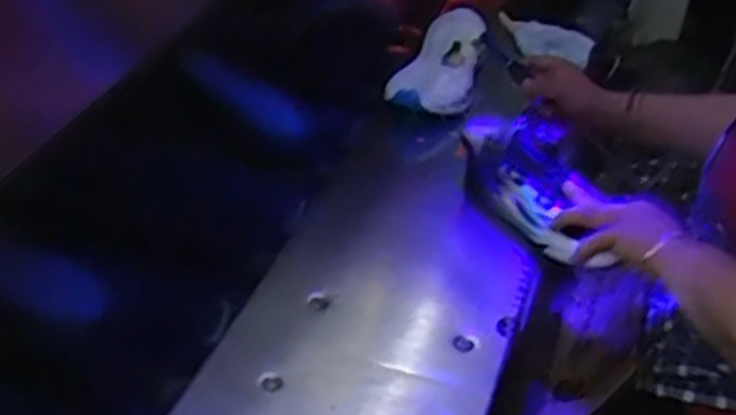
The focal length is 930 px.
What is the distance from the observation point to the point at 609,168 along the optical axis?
139.2 centimetres

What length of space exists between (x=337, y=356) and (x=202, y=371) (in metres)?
0.122

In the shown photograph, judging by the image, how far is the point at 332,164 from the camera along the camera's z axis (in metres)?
1.186

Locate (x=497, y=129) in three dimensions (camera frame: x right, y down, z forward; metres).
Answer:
(0.135, -0.081, 0.969)

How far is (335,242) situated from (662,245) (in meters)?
0.334

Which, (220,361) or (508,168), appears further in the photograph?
(508,168)

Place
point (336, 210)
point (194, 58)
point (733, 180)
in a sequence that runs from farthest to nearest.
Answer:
point (194, 58), point (336, 210), point (733, 180)

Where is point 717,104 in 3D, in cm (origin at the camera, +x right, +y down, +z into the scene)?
(41.0, -12.1, 108.1)

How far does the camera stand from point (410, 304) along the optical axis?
0.897m

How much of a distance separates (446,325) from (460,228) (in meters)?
0.152

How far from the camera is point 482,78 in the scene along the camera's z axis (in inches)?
48.18

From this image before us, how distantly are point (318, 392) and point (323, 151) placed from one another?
1.609 ft

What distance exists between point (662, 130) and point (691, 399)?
0.445 metres

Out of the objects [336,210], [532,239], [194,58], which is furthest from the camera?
[194,58]

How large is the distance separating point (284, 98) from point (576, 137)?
0.410m

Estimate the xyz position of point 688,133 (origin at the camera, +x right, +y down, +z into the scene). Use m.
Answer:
(0.407, -0.094, 1.172)

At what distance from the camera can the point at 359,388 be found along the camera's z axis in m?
0.800

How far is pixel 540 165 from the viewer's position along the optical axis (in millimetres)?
927

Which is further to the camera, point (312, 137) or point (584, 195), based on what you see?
point (312, 137)

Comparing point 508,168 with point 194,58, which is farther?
point 194,58

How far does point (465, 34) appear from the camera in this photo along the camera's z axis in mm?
1296

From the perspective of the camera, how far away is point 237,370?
0.823m

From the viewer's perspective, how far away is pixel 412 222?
3.303ft
